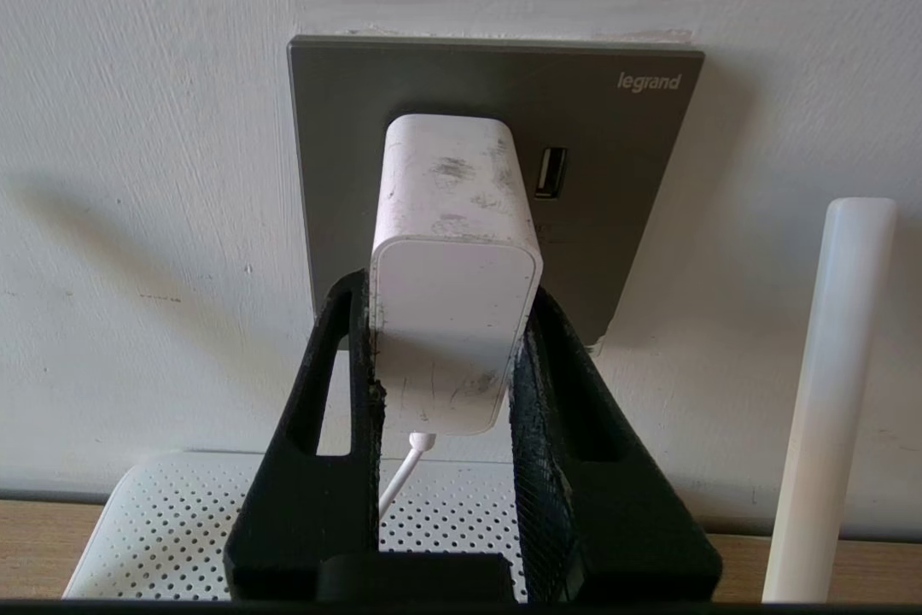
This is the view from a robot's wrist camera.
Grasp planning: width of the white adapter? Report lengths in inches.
1.2 in

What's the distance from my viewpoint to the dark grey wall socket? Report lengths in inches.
4.7 in

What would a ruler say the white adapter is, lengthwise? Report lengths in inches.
2.7 in

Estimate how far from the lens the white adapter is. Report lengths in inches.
3.8 in

